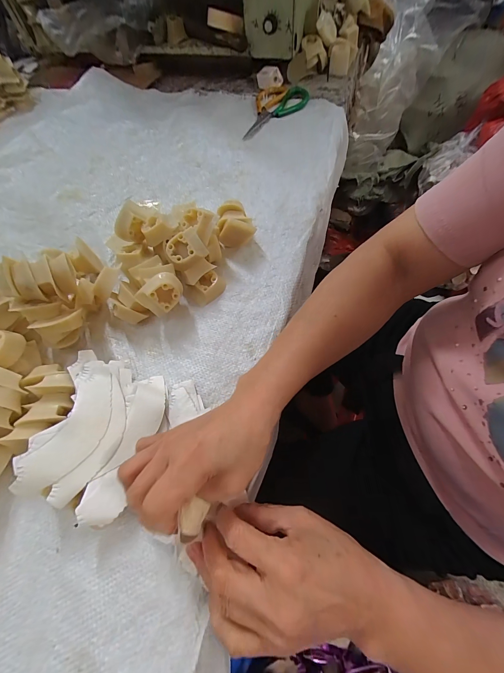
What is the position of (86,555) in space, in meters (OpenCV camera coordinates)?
(-0.137, 0.181, 0.230)

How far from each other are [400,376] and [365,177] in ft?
3.156

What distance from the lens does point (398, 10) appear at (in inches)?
35.22

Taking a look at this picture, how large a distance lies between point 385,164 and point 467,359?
1111 millimetres

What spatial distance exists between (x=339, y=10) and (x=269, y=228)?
2.254 ft

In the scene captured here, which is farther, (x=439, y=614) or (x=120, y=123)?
(x=120, y=123)

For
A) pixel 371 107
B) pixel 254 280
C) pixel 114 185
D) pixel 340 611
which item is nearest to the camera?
pixel 340 611

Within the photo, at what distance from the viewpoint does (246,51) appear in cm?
58.3

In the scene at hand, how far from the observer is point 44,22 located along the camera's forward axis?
565mm

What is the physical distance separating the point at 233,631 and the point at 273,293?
29.6 cm

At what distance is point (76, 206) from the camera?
440 mm

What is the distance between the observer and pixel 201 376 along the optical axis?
298 millimetres

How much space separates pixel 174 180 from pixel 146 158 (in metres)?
0.089

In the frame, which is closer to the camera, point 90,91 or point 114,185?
point 114,185

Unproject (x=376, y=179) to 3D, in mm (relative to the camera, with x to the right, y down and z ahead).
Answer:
(464, -585, 1035)

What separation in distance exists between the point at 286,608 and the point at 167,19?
37.81 inches

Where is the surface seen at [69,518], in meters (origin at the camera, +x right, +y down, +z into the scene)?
(-0.161, 0.161, 0.246)

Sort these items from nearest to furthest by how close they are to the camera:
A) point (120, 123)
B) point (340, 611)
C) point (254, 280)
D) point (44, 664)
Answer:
point (340, 611) → point (44, 664) → point (254, 280) → point (120, 123)

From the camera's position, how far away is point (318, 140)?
0.498 meters

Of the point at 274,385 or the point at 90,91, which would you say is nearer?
the point at 274,385

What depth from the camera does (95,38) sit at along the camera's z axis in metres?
0.595

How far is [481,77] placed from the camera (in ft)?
3.615

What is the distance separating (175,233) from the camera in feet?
1.080
